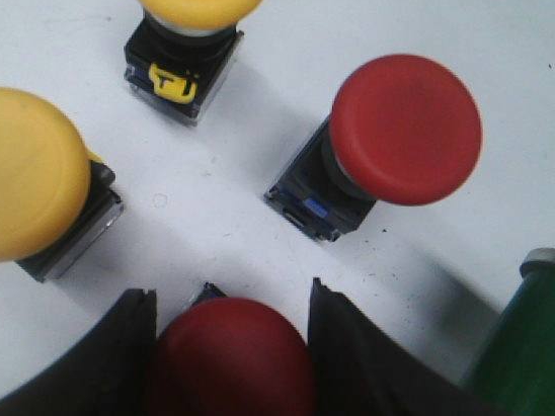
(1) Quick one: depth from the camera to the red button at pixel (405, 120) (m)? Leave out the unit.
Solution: 0.121
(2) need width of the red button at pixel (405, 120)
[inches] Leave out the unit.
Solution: 1.5
